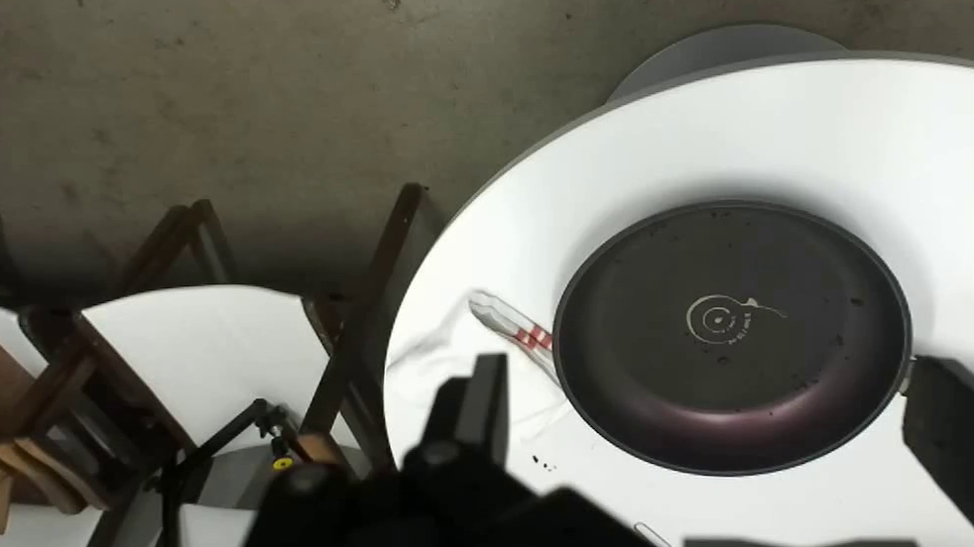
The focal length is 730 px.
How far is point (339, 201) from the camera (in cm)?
159.4
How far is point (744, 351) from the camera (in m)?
0.729
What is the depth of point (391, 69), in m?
1.391
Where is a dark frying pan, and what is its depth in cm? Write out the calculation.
Position in the image: (732, 320)
Edges: (554, 337), (911, 337)
Size in the image = 911 - 554 = 357 px
Physical size ~ 32.0 cm
Distance = focal length * physical size / size in the image = 730 * 32.0 / 357 = 65.4 cm
